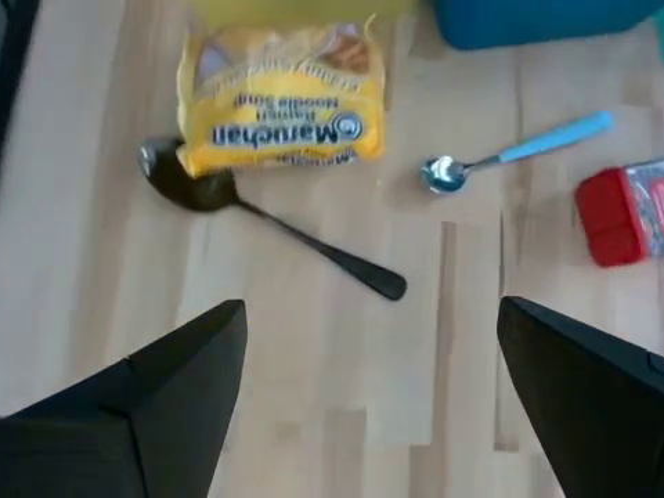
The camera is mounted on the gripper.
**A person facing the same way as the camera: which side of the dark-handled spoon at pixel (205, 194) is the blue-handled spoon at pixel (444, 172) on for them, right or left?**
right

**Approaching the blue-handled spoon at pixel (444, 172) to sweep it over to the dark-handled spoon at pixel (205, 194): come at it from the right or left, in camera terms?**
right

